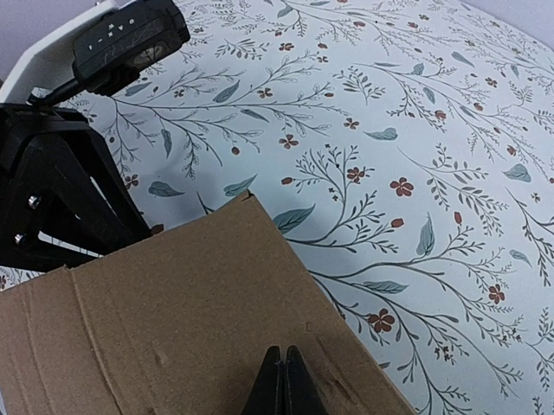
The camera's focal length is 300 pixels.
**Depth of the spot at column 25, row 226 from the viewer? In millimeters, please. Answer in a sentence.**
Relative to the camera, the spot at column 25, row 226 sits at a depth of 99 mm.

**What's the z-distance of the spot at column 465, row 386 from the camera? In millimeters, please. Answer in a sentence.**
Relative to the camera, the spot at column 465, row 386 sits at a depth of 136 mm.

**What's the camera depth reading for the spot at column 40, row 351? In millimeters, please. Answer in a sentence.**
The distance from the camera to the spot at column 40, row 351 comes out to 88 mm.

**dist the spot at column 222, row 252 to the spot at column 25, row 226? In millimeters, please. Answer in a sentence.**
Measured point to point, the spot at column 222, row 252 and the spot at column 25, row 226 are 93 mm apart.

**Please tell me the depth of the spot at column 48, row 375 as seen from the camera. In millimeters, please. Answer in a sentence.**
The z-distance from the camera to the spot at column 48, row 375 is 83 mm.

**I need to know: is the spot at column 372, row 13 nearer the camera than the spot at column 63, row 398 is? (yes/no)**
no

